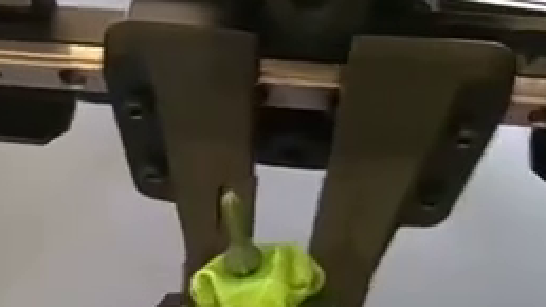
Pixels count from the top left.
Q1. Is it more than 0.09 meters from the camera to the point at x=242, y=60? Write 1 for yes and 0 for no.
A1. 1

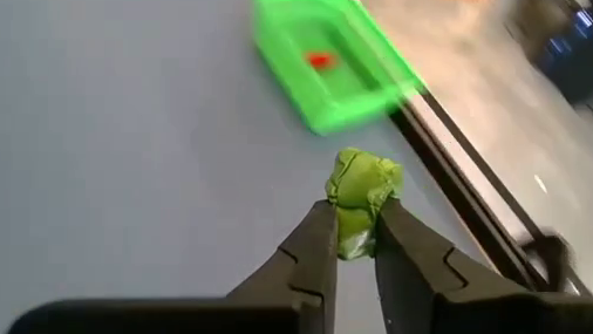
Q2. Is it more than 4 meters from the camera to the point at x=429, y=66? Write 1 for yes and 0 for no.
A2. 0

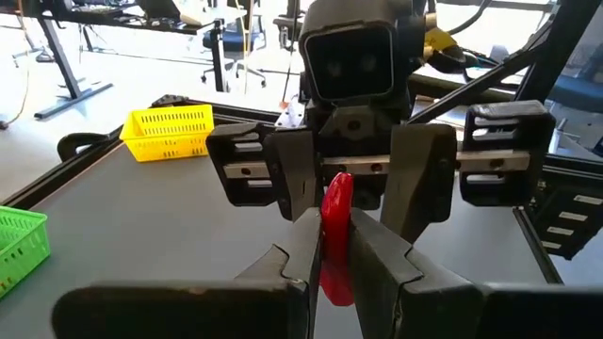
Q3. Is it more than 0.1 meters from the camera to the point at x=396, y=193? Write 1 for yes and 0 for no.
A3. 1

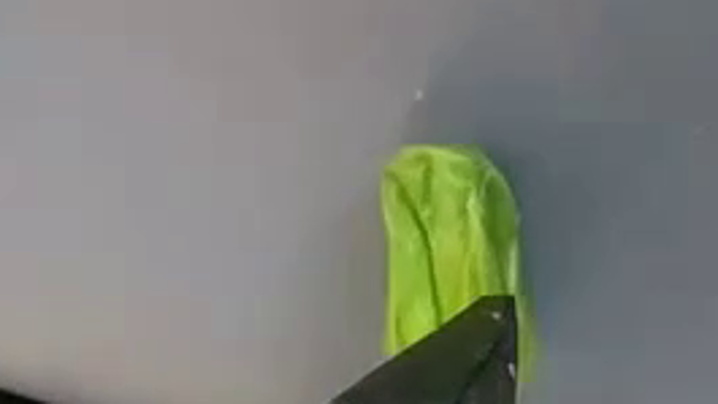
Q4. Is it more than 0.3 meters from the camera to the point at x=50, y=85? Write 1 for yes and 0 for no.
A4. 0

